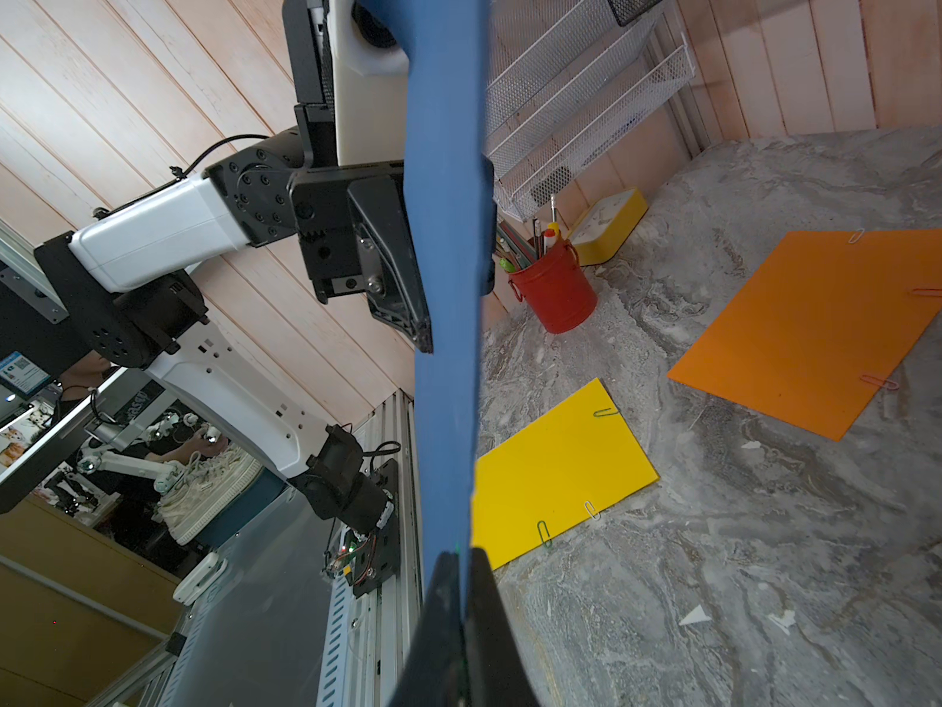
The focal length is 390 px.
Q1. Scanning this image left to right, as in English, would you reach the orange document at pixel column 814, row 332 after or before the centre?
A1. After.

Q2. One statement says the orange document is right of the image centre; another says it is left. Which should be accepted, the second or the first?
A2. The first.

